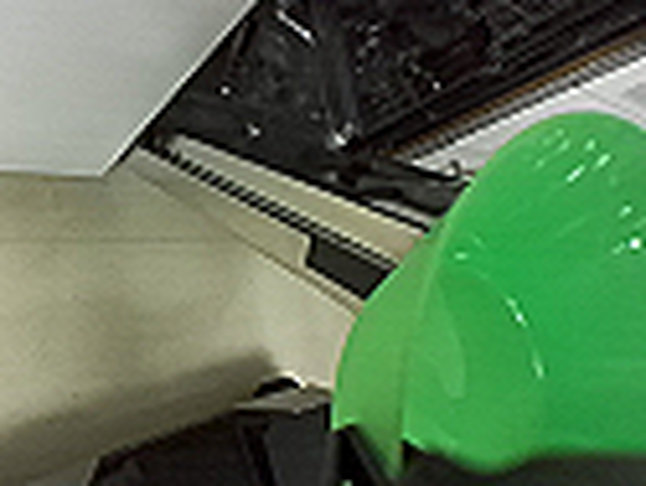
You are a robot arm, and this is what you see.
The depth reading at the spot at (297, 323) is 116.1 cm.
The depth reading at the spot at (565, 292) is 21.2 cm.
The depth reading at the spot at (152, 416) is 86.6 cm.
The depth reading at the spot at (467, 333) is 20.8 cm.
